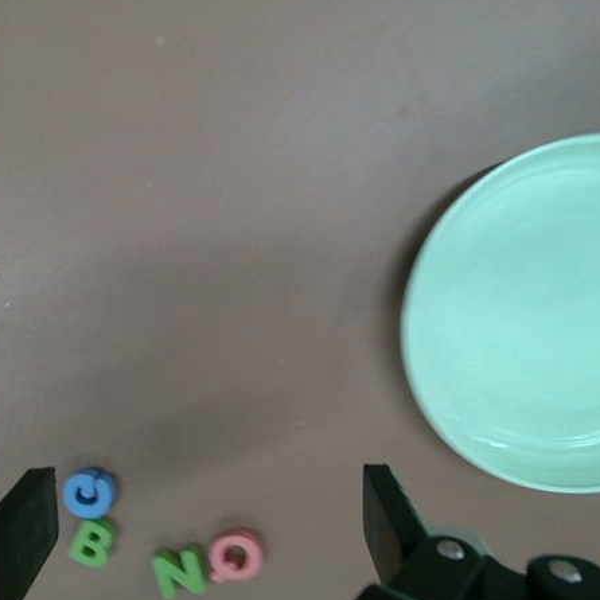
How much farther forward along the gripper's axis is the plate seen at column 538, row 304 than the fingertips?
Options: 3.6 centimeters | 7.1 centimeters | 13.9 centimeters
13.9 centimeters
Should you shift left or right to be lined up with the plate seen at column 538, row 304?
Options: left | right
right
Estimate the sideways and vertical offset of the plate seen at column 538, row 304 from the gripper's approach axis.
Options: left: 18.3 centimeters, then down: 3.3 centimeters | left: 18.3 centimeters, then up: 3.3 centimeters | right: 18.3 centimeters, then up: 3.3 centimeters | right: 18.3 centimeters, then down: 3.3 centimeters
right: 18.3 centimeters, then up: 3.3 centimeters
